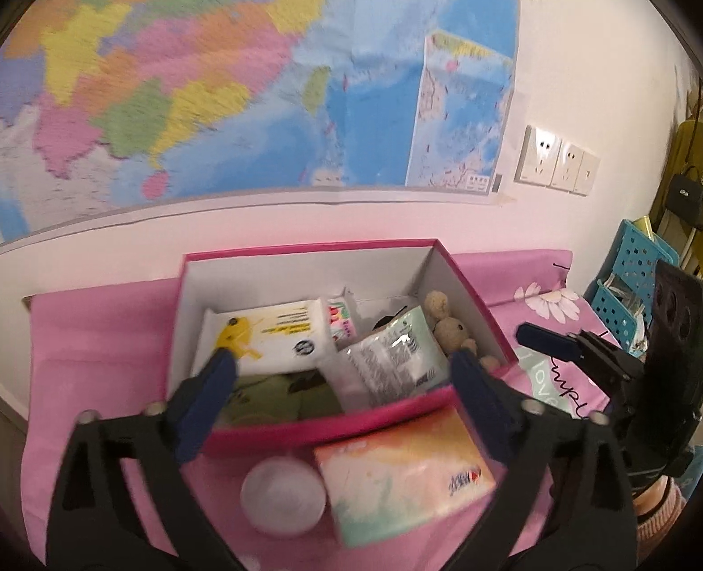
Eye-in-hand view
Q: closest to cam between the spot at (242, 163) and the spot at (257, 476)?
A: The spot at (257, 476)
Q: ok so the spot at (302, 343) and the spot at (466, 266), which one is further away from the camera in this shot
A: The spot at (466, 266)
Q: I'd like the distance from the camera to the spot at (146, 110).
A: 15.9 centimetres
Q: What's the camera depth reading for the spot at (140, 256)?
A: 25.7 centimetres
